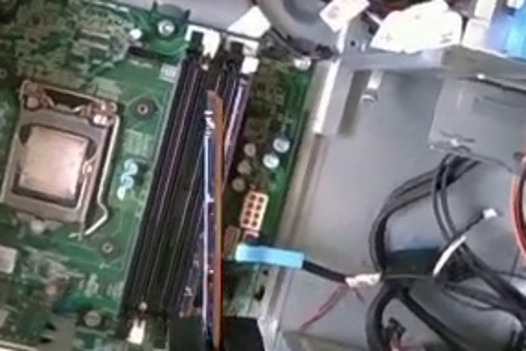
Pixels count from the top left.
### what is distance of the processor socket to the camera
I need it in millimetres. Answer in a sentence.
I'd say 373 millimetres.

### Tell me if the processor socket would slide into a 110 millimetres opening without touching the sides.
Yes

